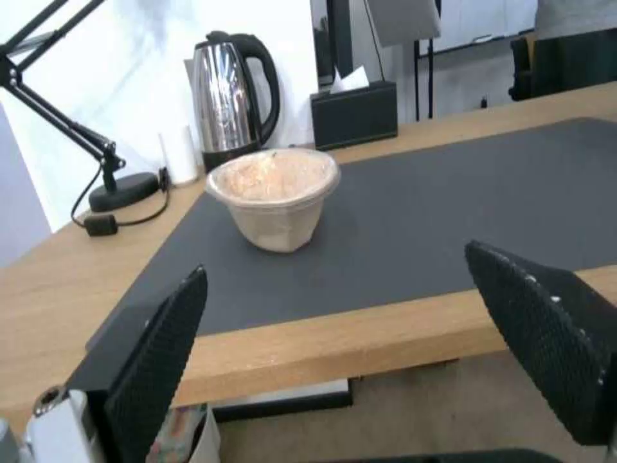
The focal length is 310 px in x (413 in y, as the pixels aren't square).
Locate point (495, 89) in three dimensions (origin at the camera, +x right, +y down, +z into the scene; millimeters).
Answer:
(1626, -958, 2710)

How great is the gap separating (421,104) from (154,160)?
236.3 centimetres

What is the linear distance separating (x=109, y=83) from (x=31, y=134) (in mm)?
284

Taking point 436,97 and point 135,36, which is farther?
point 436,97

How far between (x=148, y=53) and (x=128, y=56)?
2.29 inches

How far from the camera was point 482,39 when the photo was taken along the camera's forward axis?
2503 mm

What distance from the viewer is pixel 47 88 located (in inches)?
34.36

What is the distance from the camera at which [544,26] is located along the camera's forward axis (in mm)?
1091

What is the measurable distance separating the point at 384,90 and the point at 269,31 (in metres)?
0.317

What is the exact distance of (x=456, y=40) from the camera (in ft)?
8.229

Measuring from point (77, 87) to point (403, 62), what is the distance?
7.737 ft

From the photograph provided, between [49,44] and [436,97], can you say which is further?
[436,97]

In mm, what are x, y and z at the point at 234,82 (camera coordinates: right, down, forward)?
(-177, -271, 735)

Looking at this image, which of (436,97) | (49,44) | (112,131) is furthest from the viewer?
(436,97)

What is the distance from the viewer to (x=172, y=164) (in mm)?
850

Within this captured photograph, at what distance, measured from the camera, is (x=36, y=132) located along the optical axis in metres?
0.911

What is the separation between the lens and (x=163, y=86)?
85.7cm

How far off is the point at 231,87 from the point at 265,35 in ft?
0.547

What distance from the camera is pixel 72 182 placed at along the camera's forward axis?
97.5cm

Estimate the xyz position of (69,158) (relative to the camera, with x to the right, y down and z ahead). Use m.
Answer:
(-0.731, -0.177, 0.939)

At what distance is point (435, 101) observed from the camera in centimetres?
272.7

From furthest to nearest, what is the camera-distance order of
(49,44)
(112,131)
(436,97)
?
1. (436,97)
2. (112,131)
3. (49,44)
